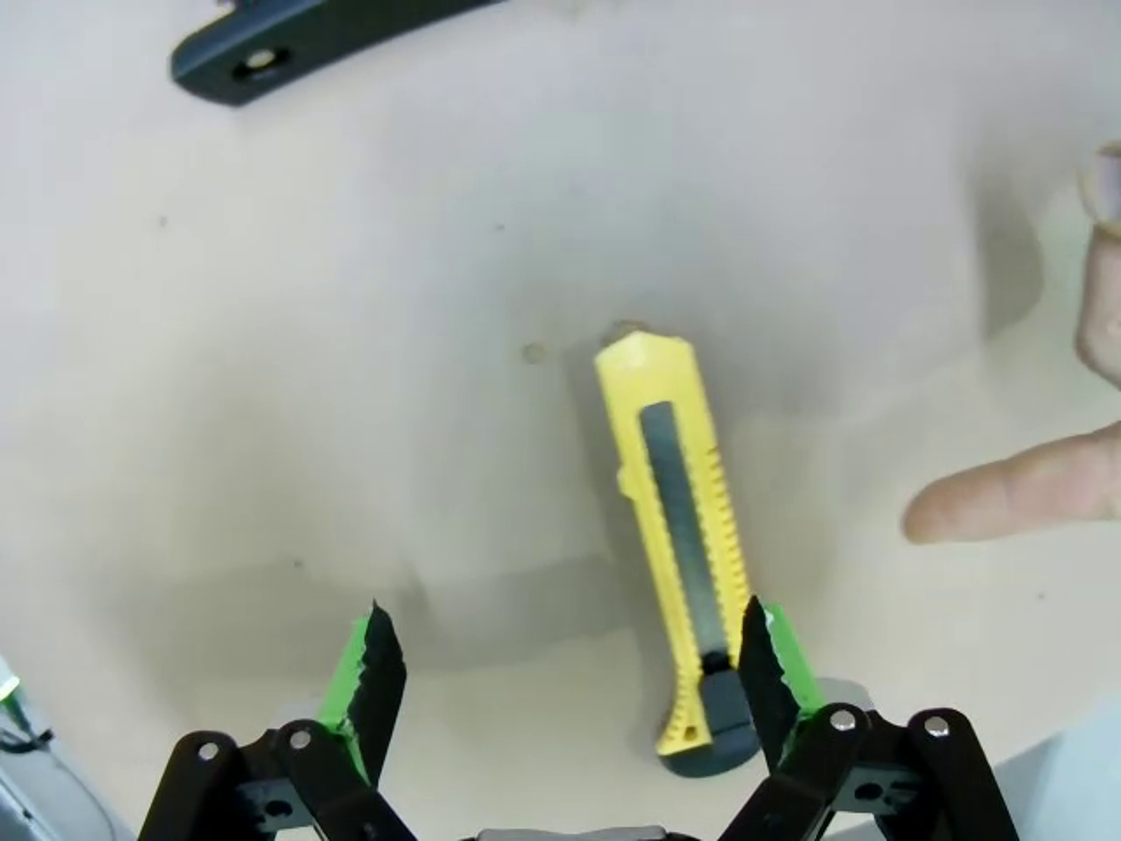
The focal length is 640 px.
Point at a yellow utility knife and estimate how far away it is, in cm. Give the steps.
Location: (671, 473)
Opposite edges: (648, 556), (738, 542)
Apparent size = sqrt((738 - 648)**2 + (556 - 542)**2) = 91 px
True size ~ 2.4 cm
Depth = focal length * true size / apparent size = 640 * 2.4 / 91 = 16.9 cm
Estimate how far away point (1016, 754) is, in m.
0.210
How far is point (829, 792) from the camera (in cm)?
7.7
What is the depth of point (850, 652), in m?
0.184
